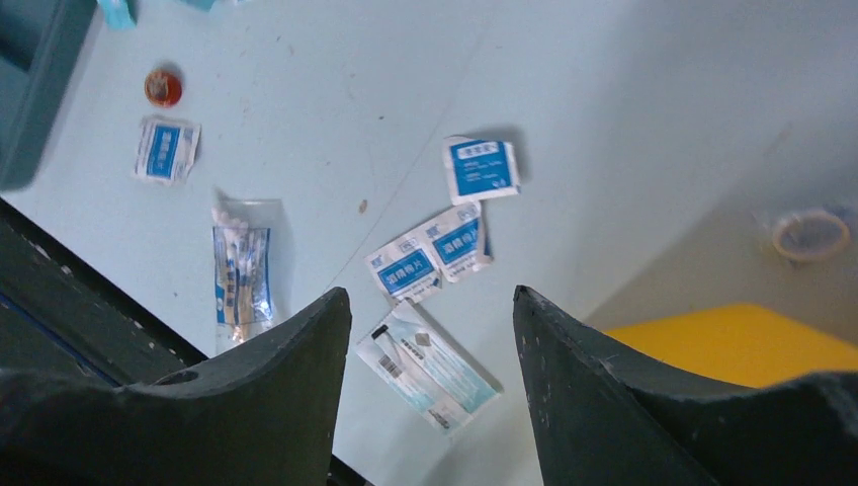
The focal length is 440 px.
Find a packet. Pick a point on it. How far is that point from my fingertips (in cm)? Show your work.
Where the fingertips would meet: pixel (430, 295), depth ~ 14.9 cm
Packet: pixel (171, 136), depth ~ 32.9 cm
Forward = object depth - fingertip depth = 32.9 - 14.9 = 18.0 cm
Right of the fingertips ~ -19.9 cm
Down from the fingertips ~ -10.0 cm
Distance = sqrt(forward**2 + right**2 + down**2) = sqrt(18.0**2 + (-19.9)**2 + (-10.0)**2) = 28.6 cm
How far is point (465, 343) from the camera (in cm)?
33.0
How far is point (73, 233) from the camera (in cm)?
35.8
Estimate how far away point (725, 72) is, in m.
0.28
